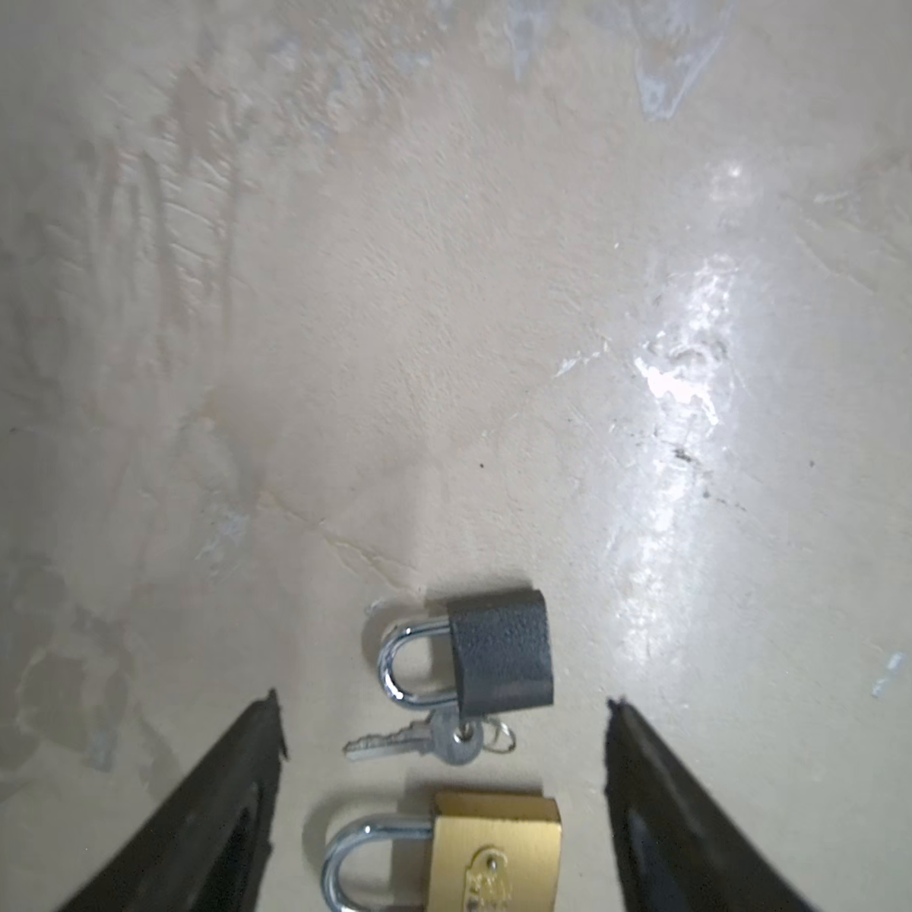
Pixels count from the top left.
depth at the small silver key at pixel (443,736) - 0.161 metres.
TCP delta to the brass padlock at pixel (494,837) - Right 0.017 metres, down 0.081 metres and forward 0.026 metres.
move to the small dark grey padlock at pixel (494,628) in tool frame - Right 0.016 metres, down 0.022 metres and forward 0.046 metres.
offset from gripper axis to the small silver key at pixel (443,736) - Right 0.002 metres and down 0.063 metres.
